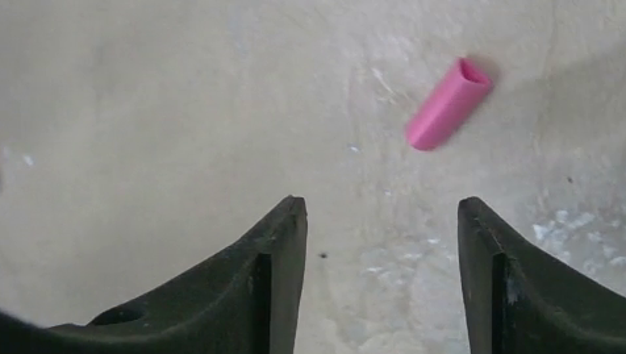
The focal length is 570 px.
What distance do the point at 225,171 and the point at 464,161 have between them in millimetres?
110

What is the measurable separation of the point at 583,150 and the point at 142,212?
21.6 centimetres

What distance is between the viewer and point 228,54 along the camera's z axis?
223 mm

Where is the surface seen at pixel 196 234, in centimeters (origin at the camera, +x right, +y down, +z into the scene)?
(-5.3, 2.7, 27.7)

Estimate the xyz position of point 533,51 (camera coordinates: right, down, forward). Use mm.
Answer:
(63, -35, 154)

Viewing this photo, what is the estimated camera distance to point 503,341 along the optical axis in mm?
90

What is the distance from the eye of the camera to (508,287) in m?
0.09

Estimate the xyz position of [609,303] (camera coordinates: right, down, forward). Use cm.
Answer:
(4.2, 1.8, 7.6)

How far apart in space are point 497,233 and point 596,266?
7.7 cm

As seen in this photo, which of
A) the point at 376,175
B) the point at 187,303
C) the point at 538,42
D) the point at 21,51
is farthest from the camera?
the point at 21,51

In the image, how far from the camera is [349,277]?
0.753 feet

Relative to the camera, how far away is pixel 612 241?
0.16 meters

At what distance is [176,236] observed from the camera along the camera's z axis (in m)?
0.29

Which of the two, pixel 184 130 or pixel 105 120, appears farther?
pixel 105 120

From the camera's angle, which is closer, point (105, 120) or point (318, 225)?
point (318, 225)

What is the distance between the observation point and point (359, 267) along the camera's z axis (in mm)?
224

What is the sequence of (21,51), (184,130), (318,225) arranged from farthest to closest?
1. (21,51)
2. (184,130)
3. (318,225)

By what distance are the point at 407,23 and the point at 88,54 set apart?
166 mm

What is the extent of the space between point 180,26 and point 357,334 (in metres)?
0.14

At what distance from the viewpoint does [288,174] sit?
227 millimetres

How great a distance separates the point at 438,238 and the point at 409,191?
0.02 meters

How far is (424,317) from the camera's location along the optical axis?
0.704 feet

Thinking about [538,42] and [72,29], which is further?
[72,29]
